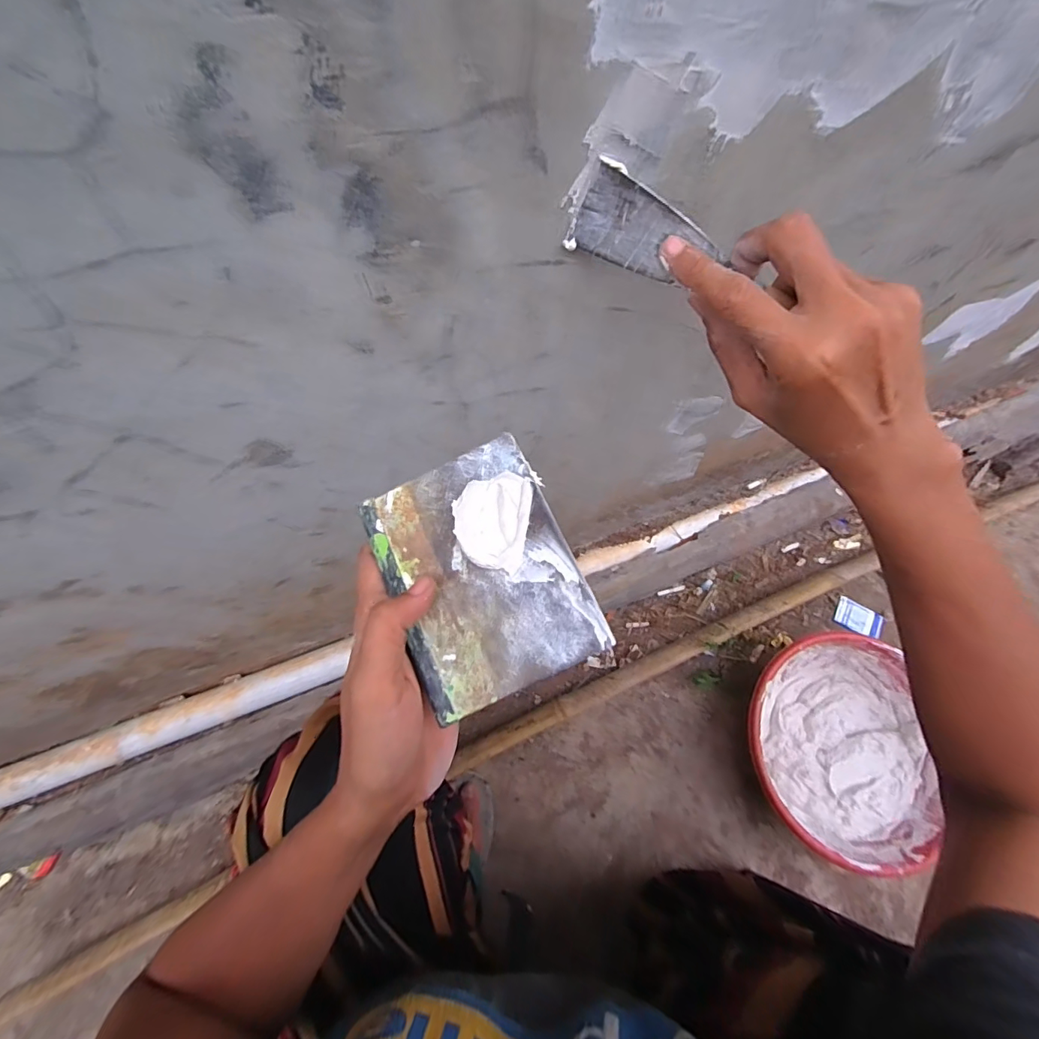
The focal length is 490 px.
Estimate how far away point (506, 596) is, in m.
0.227
